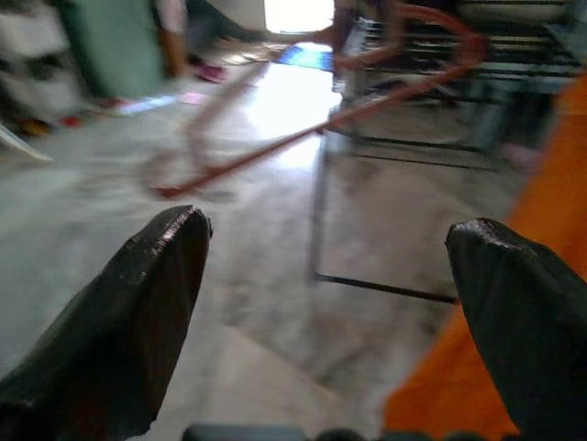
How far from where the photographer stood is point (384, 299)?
38.32 inches

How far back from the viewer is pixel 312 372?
0.85 meters

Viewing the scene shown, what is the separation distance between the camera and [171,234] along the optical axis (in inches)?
3.04

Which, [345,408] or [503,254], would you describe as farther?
[345,408]

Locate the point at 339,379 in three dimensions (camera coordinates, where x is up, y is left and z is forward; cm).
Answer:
(-36.1, -10.5, 83.8)

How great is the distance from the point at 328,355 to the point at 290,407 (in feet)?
0.47

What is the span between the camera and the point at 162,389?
0.07m

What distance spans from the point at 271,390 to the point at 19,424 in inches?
33.55

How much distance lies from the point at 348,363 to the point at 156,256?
0.87 metres

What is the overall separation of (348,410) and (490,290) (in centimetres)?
82.4

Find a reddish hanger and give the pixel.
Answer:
(367, 96)

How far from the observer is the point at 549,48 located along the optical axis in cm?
99.9

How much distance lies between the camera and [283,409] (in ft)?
2.64

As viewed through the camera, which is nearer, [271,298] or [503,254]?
[503,254]

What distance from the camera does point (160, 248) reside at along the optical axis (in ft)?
0.24

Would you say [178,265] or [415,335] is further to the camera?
[415,335]

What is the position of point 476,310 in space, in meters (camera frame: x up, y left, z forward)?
(-0.021, -0.042, 0.086)

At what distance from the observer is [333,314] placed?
37.19 inches
